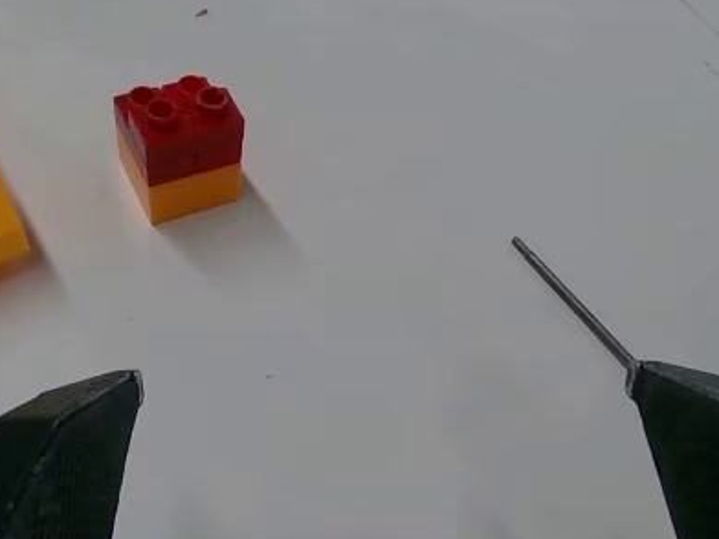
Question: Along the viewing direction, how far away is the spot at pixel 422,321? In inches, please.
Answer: 9.0

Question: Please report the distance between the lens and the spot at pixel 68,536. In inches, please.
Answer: 2.8

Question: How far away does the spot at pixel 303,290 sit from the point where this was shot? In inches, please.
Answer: 8.9

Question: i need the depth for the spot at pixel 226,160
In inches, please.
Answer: 8.8

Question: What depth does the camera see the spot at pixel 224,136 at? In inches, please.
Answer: 8.5

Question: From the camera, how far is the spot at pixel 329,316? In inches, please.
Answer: 8.8

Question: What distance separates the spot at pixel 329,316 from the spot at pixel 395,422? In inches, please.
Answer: 1.5

